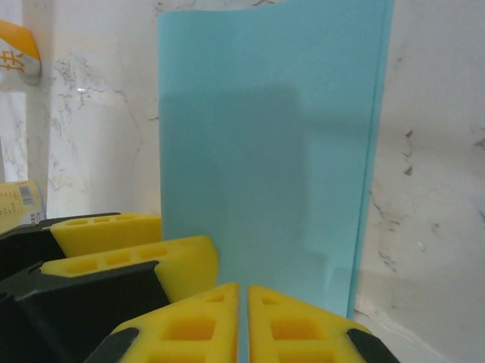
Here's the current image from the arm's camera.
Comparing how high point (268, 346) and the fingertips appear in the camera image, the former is lower.
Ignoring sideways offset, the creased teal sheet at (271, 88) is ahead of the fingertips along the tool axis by 1.7 inches.
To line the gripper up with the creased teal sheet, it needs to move 0.4 inches to the right.
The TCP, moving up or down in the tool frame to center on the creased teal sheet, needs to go 2.3 inches up.
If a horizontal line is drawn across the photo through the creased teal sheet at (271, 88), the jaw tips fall below it.
